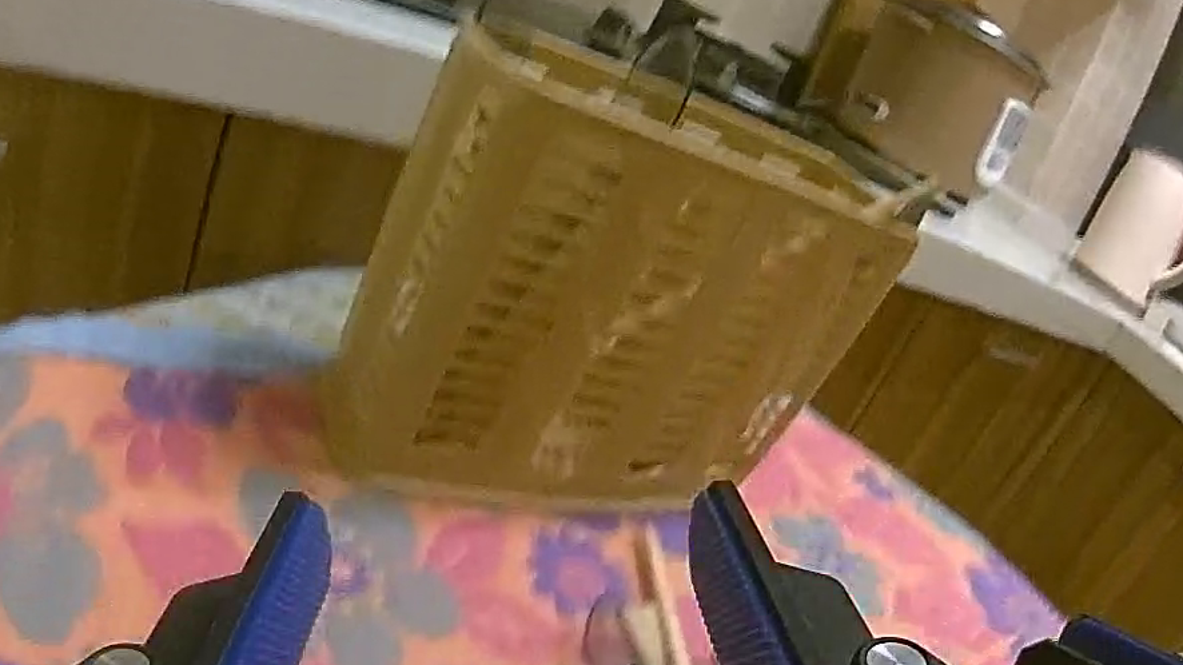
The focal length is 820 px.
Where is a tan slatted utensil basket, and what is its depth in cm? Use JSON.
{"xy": [613, 278], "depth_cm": 24.6}
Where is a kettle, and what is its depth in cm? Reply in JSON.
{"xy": [1154, 230], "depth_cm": 97.4}
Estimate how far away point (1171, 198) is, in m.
0.95
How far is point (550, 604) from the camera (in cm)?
25.6
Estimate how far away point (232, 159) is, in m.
0.38
